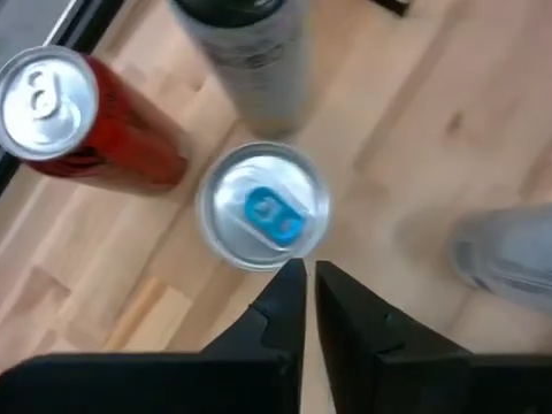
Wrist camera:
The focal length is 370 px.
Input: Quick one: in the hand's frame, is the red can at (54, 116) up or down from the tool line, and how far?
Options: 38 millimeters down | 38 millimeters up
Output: 38 millimeters up
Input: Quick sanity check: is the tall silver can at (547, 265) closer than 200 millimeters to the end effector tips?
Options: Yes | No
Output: Yes
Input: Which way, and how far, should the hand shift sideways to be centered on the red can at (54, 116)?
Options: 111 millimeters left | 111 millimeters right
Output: 111 millimeters left
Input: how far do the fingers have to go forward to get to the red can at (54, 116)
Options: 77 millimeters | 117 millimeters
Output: 77 millimeters
